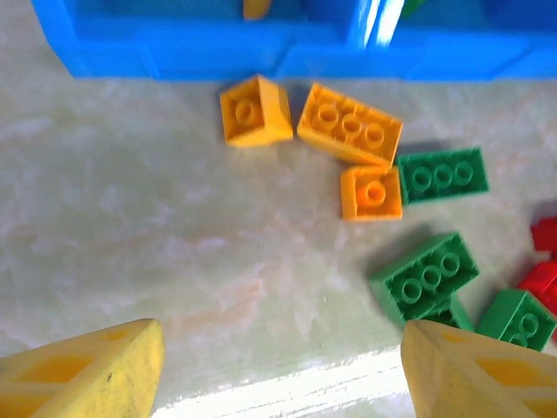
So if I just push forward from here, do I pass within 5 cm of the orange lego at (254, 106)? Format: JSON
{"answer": true}

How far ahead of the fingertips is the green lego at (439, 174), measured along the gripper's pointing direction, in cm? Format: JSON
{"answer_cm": 14.3}

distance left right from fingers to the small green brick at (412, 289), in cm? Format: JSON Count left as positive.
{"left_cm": -8.0}

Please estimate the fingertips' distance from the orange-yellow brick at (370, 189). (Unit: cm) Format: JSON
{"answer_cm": 13.8}

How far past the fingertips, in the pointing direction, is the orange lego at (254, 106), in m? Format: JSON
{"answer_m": 0.134}

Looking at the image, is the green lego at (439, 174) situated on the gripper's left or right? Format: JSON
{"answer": "right"}

